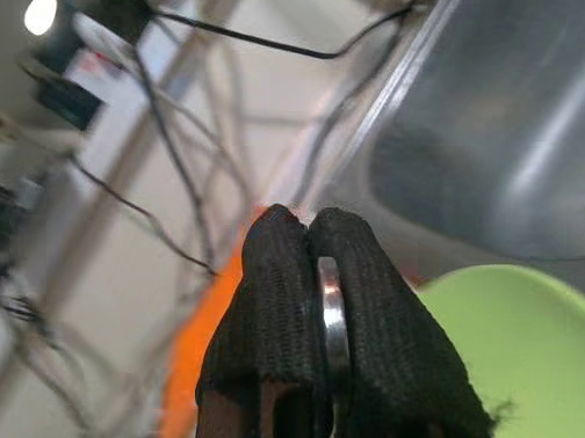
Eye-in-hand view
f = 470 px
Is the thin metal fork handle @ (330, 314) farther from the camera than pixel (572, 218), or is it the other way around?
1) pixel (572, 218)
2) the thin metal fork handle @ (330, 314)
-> 1
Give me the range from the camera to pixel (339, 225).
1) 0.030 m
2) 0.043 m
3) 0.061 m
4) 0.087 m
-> 4
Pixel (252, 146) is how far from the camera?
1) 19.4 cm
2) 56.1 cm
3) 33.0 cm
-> 2
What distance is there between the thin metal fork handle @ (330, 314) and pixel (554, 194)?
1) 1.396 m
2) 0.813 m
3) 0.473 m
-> 3
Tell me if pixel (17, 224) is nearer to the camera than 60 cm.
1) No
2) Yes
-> 2
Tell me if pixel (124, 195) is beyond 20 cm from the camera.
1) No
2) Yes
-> 2
